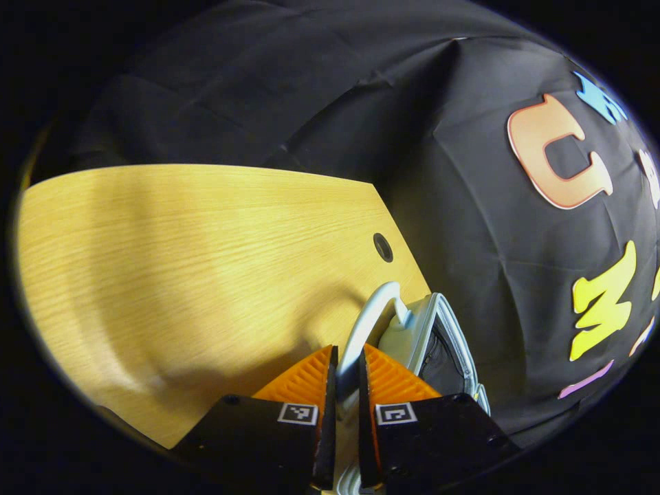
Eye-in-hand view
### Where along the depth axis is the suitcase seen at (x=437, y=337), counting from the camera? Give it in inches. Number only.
9.0

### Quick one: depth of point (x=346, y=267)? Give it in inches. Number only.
9.5

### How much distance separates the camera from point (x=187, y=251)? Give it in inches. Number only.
4.7

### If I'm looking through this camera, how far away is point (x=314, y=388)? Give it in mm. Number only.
81

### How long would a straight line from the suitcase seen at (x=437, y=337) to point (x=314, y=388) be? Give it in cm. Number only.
21.2

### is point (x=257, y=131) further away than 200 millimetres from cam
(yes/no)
yes

